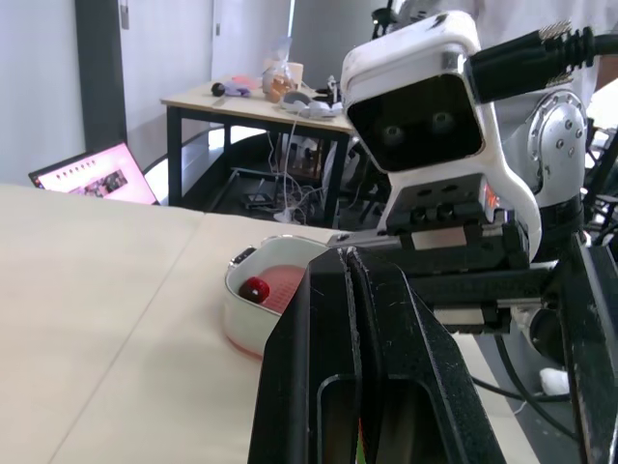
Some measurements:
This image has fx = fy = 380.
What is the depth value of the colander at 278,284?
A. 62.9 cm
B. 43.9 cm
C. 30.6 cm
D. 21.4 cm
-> B
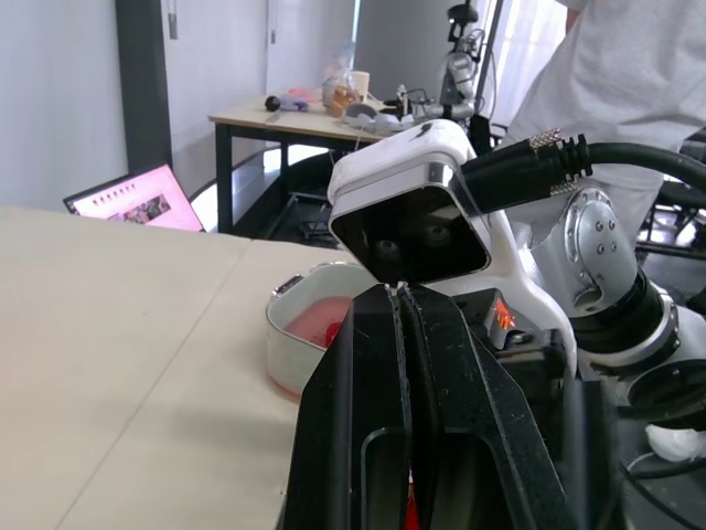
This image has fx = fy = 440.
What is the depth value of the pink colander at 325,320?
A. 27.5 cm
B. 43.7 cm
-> B
